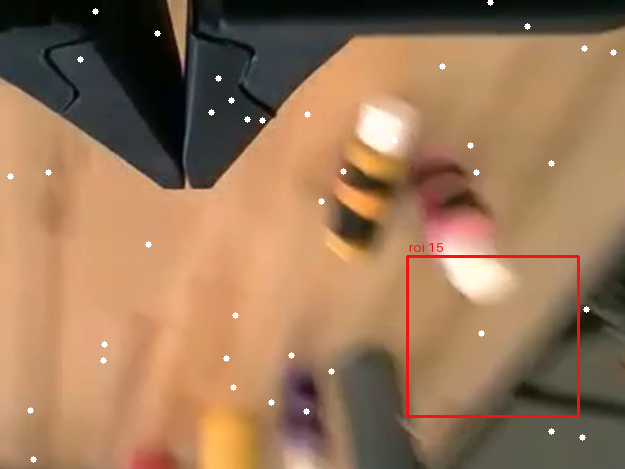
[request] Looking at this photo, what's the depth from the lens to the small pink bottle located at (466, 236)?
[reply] 32.4 cm
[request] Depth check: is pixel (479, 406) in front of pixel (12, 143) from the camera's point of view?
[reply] no
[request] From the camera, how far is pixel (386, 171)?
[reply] 35.2 cm
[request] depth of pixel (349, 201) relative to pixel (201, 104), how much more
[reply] 29.0 cm
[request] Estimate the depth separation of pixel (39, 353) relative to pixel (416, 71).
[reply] 11.6 cm
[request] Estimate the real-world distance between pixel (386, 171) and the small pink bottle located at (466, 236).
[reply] 6.0 cm
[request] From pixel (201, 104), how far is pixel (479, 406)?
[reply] 52.9 cm
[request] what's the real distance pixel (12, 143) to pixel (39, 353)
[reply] 19.6 cm
